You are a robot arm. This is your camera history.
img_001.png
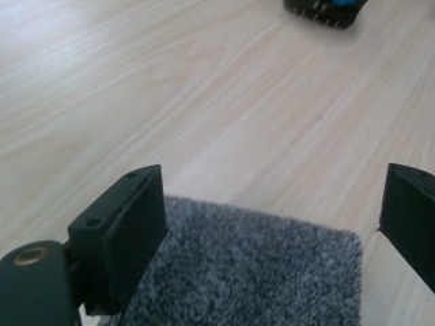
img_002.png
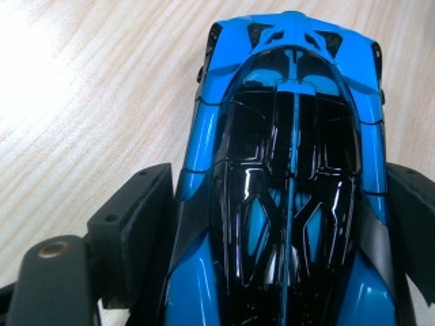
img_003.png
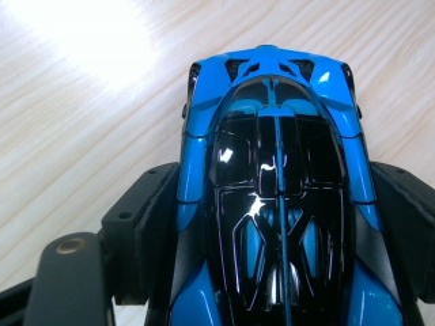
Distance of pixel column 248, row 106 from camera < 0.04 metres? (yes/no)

No

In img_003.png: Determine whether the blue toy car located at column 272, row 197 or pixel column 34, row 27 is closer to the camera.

blue toy car located at column 272, row 197

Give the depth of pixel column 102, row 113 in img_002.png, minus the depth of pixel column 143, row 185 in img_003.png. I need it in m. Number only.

0.047

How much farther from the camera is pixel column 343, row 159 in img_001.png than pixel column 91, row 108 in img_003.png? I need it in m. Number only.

0.025

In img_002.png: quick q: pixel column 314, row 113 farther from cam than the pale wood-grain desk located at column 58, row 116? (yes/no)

No

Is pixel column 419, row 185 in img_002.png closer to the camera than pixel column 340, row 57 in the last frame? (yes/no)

Yes

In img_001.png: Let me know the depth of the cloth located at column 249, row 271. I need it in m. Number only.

0.130

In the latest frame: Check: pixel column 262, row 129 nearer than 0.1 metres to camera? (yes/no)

Yes

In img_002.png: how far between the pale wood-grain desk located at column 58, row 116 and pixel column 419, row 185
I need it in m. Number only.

0.134

